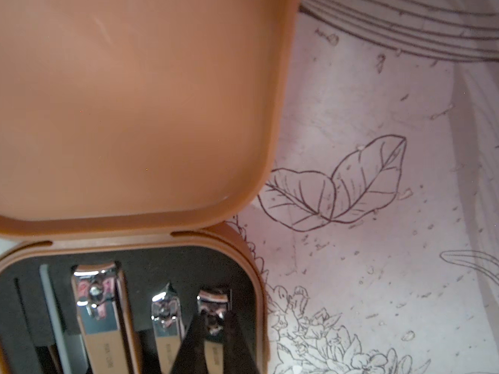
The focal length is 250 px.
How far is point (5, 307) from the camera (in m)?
0.095
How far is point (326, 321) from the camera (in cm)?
12.2
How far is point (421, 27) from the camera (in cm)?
9.4
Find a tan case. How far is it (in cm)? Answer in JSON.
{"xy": [72, 99], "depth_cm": 7.1}
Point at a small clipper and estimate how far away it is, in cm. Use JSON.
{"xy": [99, 282], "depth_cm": 9.5}
